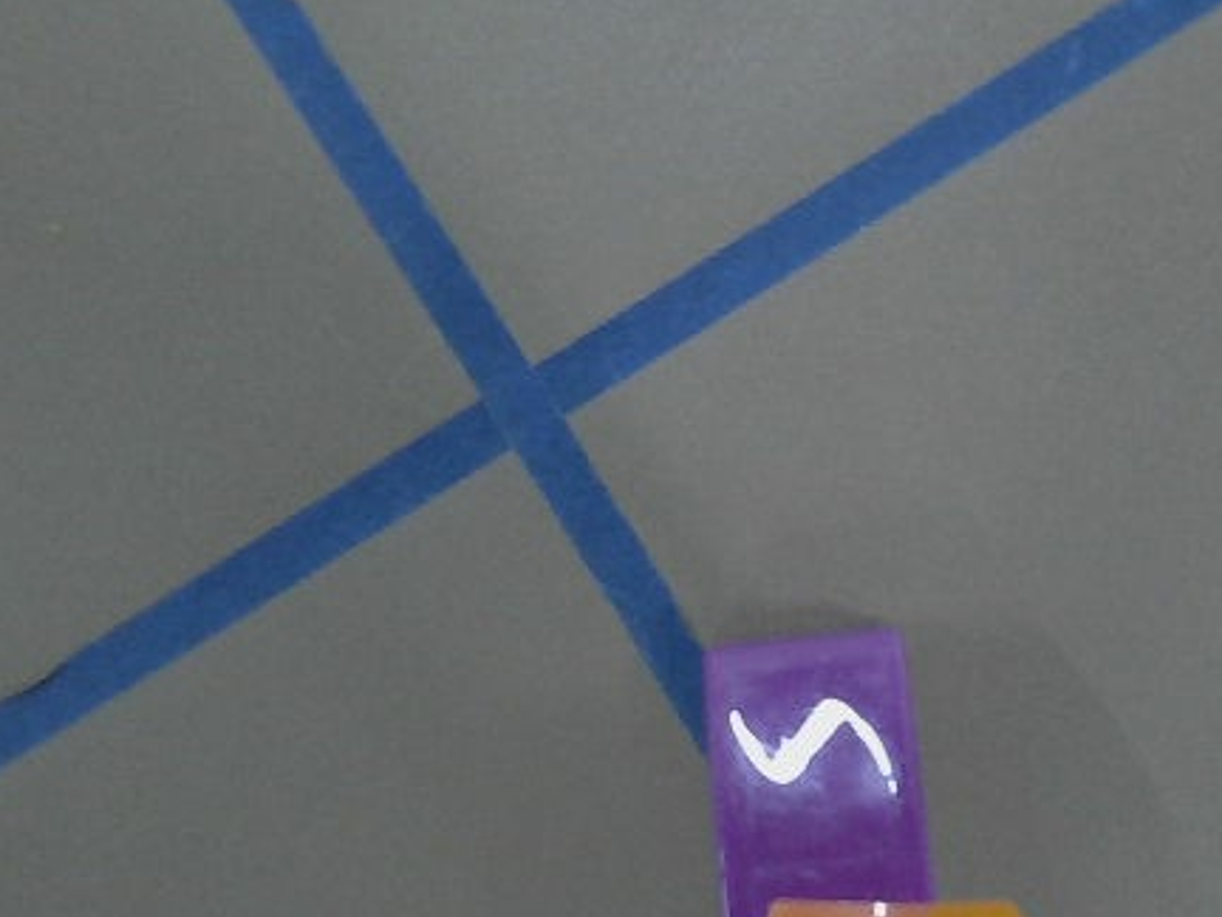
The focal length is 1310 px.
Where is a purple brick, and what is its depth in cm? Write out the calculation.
Location: (807, 717)
Edge pixels: (725, 902), (930, 884)
Apparent size = √((930 − 725)² + (902 − 884)²) = 206 px
Physical size ≈ 3.0 cm
Distance from the camera = focal length × physical size / apparent size = 1310 × 3.0 / 206 = 19.1 cm
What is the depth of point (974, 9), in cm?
21.7
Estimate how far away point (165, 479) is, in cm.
21.9
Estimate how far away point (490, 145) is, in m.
0.218
